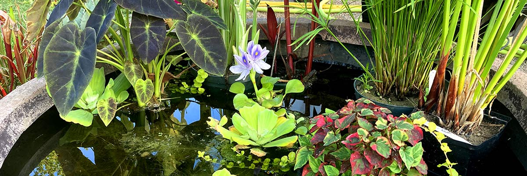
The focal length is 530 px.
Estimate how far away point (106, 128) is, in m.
1.738
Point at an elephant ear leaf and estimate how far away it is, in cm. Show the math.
Pixel: (69, 65)
Opposite edges: (60, 113), (76, 26)
Apparent span = √((76 − 60)² + (113 − 26)²) = 88 px
Actual span ≈ 25.0 cm
Distance from the camera = focal length × actual span ÷ apparent span = 530 × 25.0 ÷ 88 = 150.6 cm
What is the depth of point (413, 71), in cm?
175.2
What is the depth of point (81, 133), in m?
1.707
